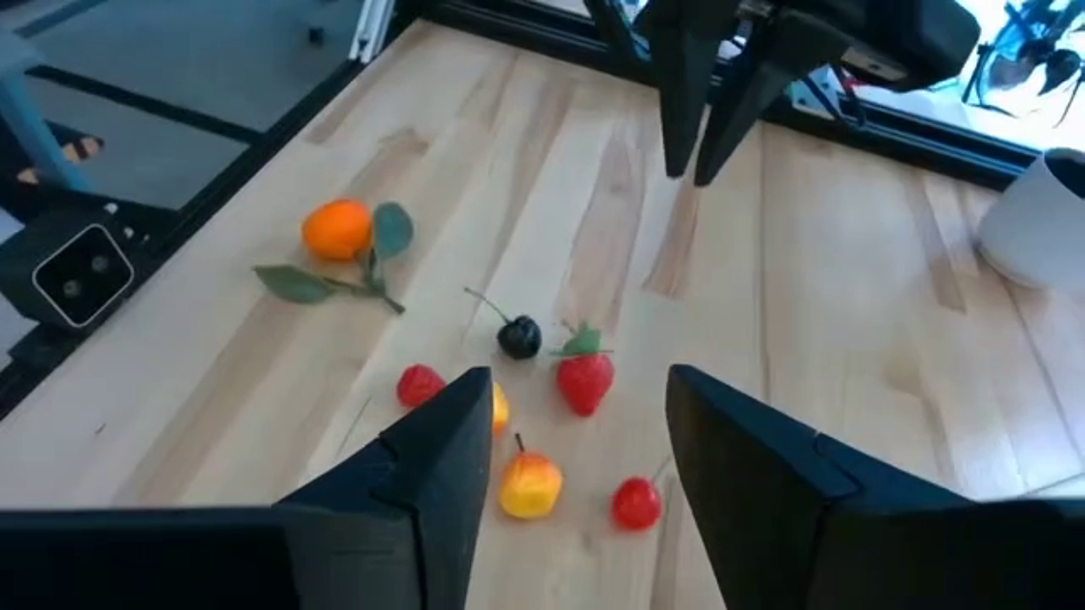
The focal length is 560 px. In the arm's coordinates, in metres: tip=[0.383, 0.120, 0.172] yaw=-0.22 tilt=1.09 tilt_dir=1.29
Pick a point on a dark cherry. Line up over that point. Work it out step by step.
Dark cherry: at (516, 339)
Spot straight below the gripper: below the picture
Gap right in the picture ≈ -0.006 m
Gap up in the picture ≈ 0.137 m
Picture right, in the arm's axes = (cos(yaw), sin(yaw)) = (cos(-0.22), sin(-0.22)) = (0.976, -0.218)
Picture up, in the arm's axes = (-sin(yaw), cos(yaw)) = (0.218, 0.976)
Move = gap right × picture right + gap up × picture up = -0.006 × (0.976, -0.218) + 0.137 × (0.218, 0.976) = (0.024, 0.135) m
New position = tip + move = (0.383, 0.120) + (0.024, 0.135) = (0.407, 0.255) m
Length of the move = √(0.024² + 0.135²) = 0.137 m
Already lined up (within 0.02 m)? 0.137 ≥ 0.02, so no
